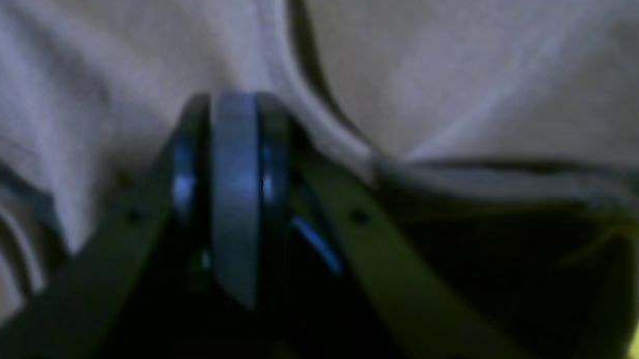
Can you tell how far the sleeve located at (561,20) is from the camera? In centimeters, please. Approximately 11.1 cm
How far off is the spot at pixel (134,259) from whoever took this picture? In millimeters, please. Approximately 73 mm
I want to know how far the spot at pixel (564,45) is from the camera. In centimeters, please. Approximately 10.9 cm
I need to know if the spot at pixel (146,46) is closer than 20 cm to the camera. Yes
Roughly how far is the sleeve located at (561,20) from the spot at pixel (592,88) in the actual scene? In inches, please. Approximately 0.5 in
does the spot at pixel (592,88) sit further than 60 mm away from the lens Yes
